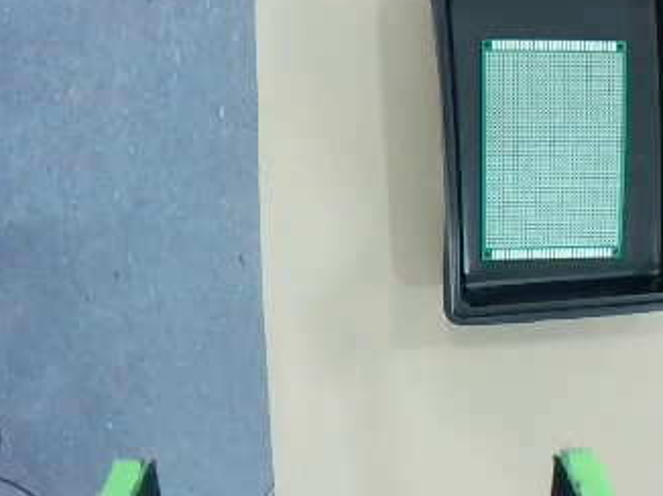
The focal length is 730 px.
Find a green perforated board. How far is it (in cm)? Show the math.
Location: (552, 92)
Edge pixels: (555, 41), (555, 259)
Size in pixels = 259 - 41 = 218 px
Physical size: about 11.9 cm
Distance from the camera = focal length * physical size / size in pixels = 730 * 11.9 / 218 = 39.8 cm
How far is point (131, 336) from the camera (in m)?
1.37
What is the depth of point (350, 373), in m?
0.42
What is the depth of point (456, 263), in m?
0.37
